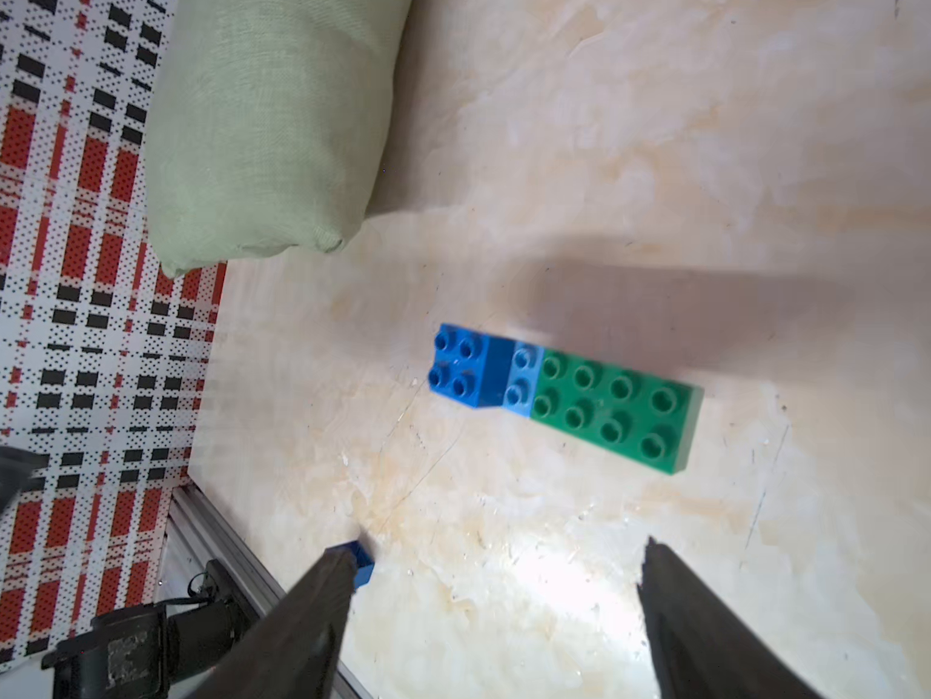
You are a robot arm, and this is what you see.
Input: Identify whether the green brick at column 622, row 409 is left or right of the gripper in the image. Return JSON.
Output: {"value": "right"}
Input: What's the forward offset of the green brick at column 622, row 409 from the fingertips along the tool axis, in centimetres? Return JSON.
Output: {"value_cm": 7.2}
